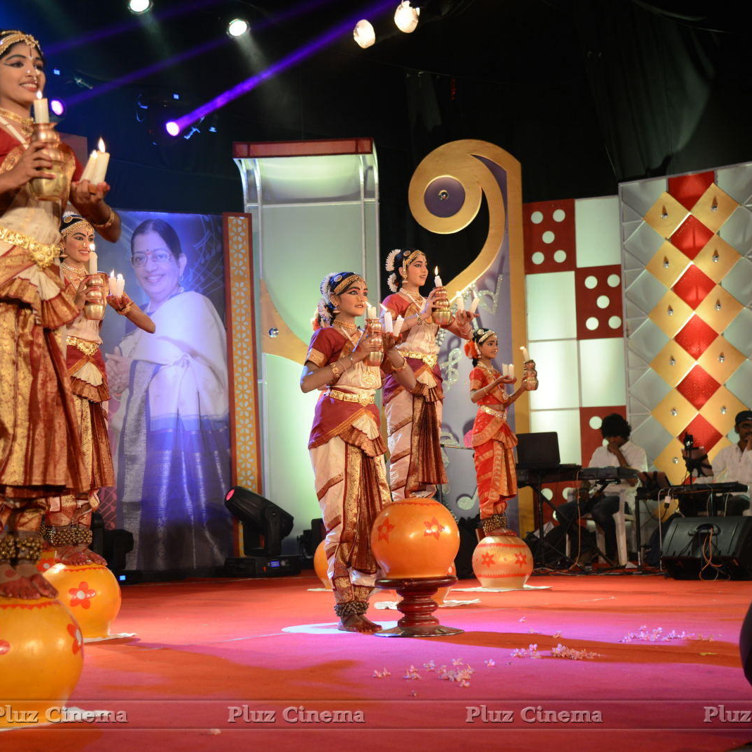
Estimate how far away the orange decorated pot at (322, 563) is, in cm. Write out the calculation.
Edges: (320, 541), (327, 590)
Real size ~ 31.1 cm
Apparent size = sqrt((327 - 320)**2 + (590 - 541)**2) = 49 px
Focal length ~ 1040 px
Depth = focal length * real size / apparent size = 1040 * 31.1 / 49 = 660.1 cm
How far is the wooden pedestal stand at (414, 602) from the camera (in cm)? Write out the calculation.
Edges: (376, 633), (462, 633)
Real size ~ 38.4 cm
Apparent size = 462 - 376 = 86 px
Depth = focal length * real size / apparent size = 1040 * 38.4 / 86 = 464.4 cm
